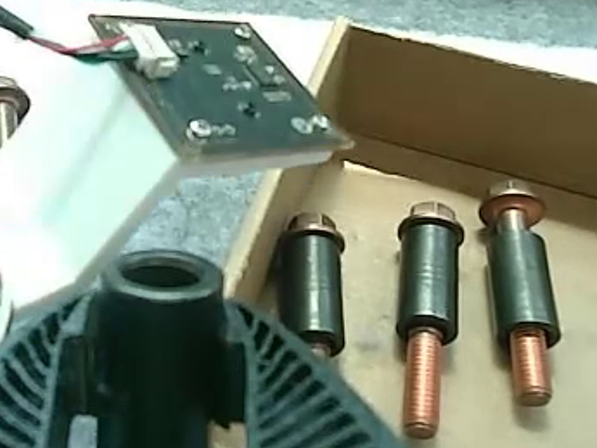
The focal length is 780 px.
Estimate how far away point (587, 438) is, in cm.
21.8
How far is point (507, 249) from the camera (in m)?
0.24
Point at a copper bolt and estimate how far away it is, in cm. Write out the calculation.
Position in the image: (424, 341)
Endpoints: (420, 438), (424, 328)
Size in pixels = √((424 − 420)² + (438 − 328)²) = 110 px
True size ≈ 3.1 cm
Depth = focal length × true size / size in pixels = 780 × 3.1 / 110 = 22.0 cm
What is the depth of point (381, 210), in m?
0.27
